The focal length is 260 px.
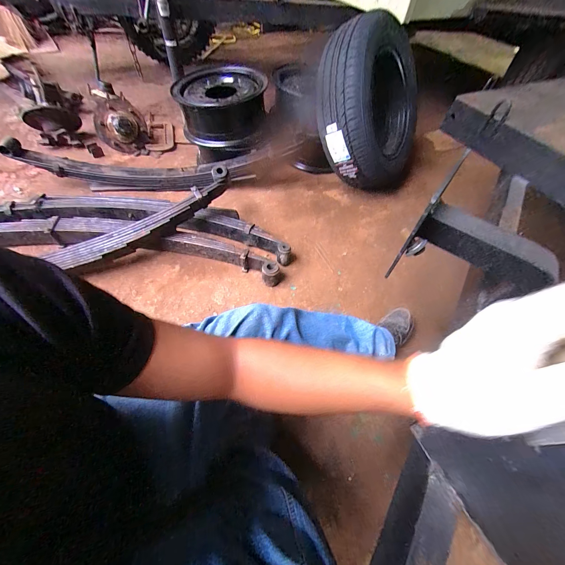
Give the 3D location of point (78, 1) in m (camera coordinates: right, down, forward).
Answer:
(-0.848, -1.170, 1.086)

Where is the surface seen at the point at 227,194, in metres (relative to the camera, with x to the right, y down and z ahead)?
(-0.251, -0.404, 1.201)

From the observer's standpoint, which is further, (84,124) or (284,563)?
(84,124)

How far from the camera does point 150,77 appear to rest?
188.8 cm

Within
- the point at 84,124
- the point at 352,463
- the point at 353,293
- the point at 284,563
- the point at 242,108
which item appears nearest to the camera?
the point at 284,563

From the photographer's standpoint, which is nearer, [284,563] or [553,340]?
[553,340]

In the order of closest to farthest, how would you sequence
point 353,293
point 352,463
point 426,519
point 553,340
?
point 553,340, point 426,519, point 352,463, point 353,293

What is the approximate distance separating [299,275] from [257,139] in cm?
66.4

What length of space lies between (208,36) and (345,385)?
2.650 m

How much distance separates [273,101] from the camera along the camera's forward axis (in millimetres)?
1219

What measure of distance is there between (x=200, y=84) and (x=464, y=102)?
1.050 m

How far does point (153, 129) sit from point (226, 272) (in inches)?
46.43

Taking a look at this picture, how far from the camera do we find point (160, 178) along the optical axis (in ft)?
3.885

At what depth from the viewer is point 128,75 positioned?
181.0 cm

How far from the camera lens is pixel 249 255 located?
0.950 meters

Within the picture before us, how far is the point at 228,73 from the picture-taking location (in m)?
1.232

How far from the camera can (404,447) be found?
0.675 metres

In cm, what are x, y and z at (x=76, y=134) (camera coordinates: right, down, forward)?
(-108.7, -77.9, 137.8)

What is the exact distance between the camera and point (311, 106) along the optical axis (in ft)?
3.912

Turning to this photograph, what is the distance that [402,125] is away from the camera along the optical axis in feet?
3.970

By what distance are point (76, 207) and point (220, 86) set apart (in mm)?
822

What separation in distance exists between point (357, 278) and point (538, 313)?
2.901 feet

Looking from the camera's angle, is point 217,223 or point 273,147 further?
point 273,147
